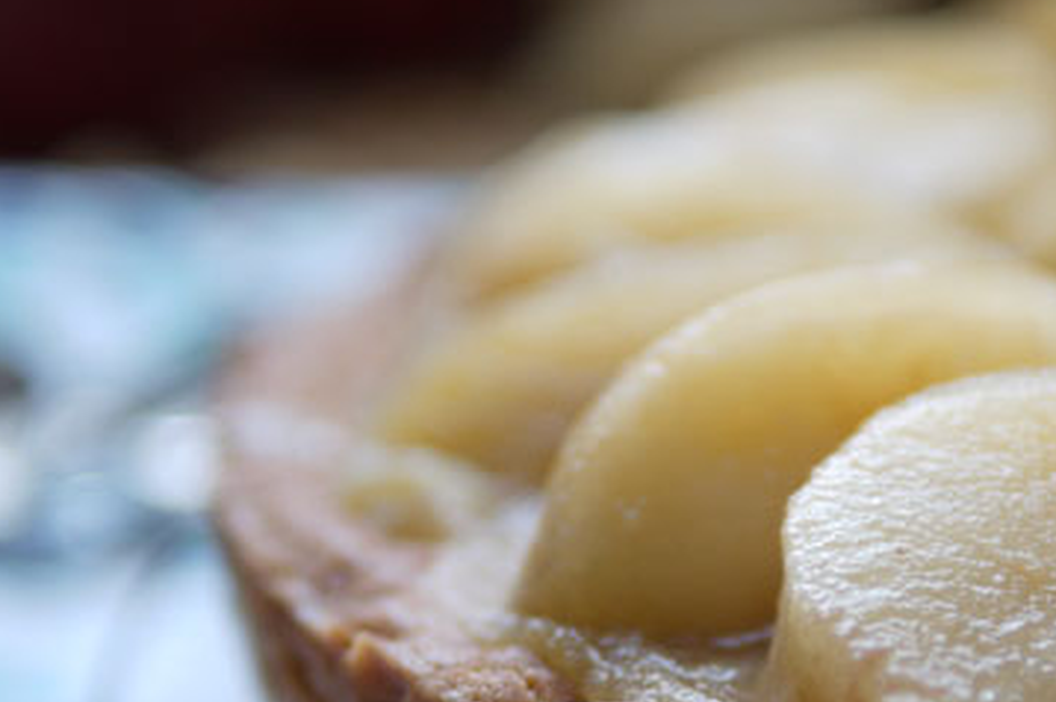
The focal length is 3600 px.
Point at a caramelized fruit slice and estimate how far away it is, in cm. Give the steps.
Position in the image: (768, 426)
Edges: (520, 591), (1039, 272)
Size in pixels = √((1039 - 520)² + (591 - 272)²) = 609 px
Real size ≈ 5.7 cm
Depth = focal length × real size / size in pixels = 3600 × 5.7 / 609 = 33.7 cm
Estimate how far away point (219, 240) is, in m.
0.491
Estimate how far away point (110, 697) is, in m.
0.390
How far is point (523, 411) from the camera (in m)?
0.357
